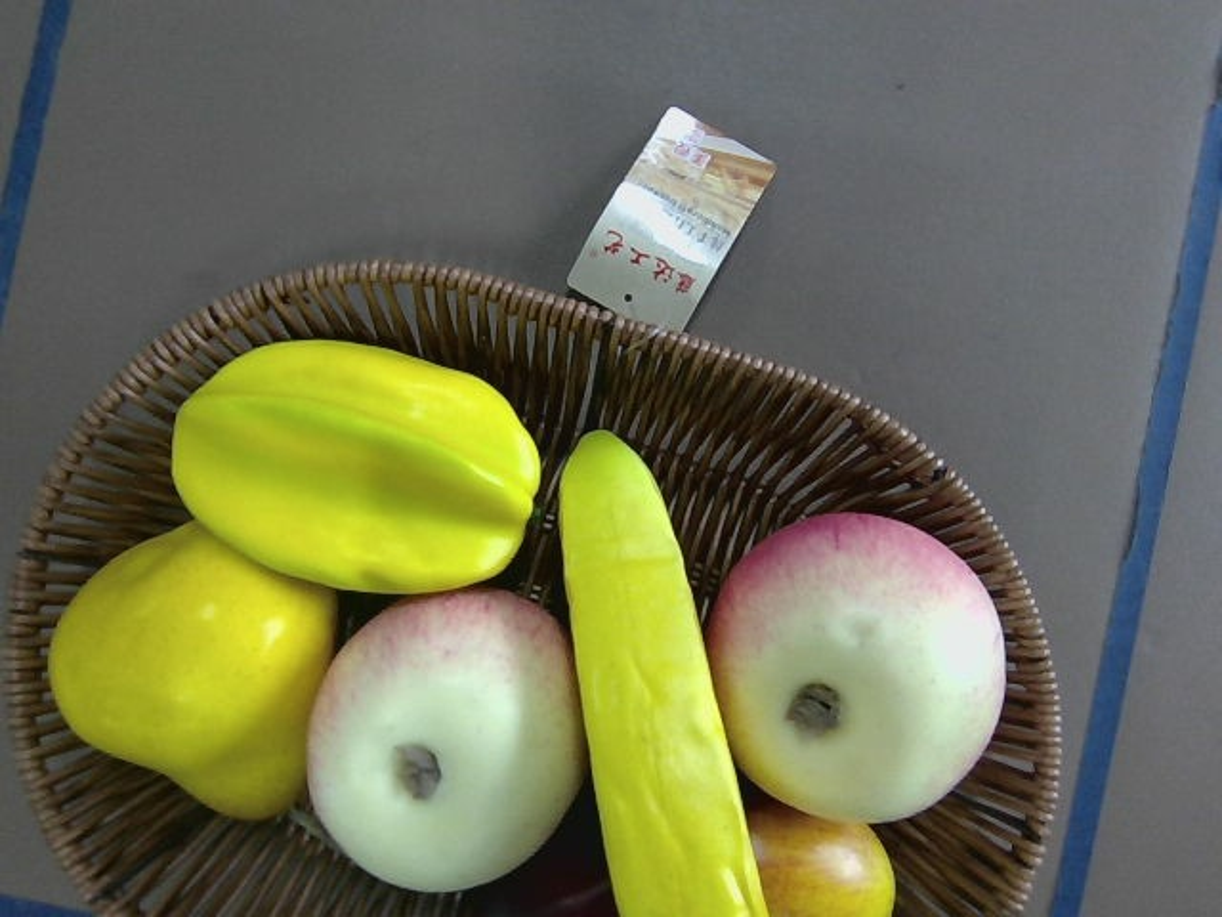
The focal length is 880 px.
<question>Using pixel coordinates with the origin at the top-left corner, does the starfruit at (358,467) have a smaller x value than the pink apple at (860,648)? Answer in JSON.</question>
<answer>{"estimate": "yes"}</answer>
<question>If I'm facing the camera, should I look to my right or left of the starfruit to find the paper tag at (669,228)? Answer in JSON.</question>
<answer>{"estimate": "left"}</answer>
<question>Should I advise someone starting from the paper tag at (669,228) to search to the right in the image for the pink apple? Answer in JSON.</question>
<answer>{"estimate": "yes"}</answer>
